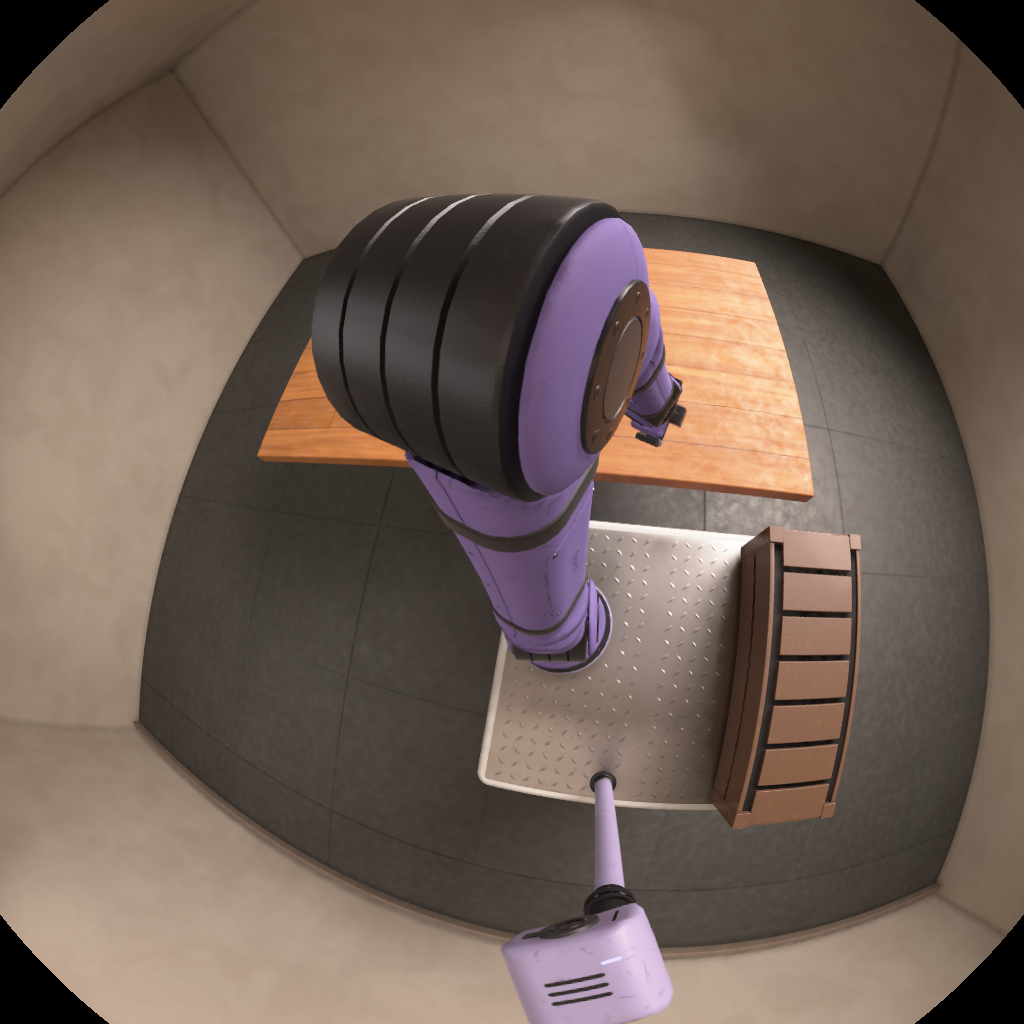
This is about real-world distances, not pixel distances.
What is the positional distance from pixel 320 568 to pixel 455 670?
37.15 inches

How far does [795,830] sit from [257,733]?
290.3 cm

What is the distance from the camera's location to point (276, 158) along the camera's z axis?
206.8cm

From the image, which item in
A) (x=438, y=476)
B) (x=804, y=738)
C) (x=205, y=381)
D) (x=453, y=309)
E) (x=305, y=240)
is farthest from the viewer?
(x=305, y=240)

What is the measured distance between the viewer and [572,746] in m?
0.648

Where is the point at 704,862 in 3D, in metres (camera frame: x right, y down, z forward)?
(0.871, 1.586, 1.116)

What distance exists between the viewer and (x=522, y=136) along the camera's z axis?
6.629 ft

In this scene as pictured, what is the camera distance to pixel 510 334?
81 millimetres

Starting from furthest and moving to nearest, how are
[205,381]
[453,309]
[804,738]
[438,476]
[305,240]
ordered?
1. [305,240]
2. [205,381]
3. [804,738]
4. [438,476]
5. [453,309]

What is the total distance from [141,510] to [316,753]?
234.2 centimetres

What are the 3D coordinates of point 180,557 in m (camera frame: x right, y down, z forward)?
(-2.563, 0.352, 2.263)

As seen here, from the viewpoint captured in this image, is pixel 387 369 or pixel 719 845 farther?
pixel 719 845

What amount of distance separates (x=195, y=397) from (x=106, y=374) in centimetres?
92.1

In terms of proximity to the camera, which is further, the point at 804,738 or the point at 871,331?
the point at 871,331

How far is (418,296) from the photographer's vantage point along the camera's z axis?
8.9 cm

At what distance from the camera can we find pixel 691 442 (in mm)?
932

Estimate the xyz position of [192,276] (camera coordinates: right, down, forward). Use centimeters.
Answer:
(-273.1, -201.3, 212.7)

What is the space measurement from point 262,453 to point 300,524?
96.5 centimetres

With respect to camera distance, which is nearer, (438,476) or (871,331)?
(438,476)

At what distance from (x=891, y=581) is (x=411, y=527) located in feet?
8.364

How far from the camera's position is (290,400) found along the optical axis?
1289 millimetres

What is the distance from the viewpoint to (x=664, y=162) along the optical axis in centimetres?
200.1

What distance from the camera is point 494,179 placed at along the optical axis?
96.27 inches
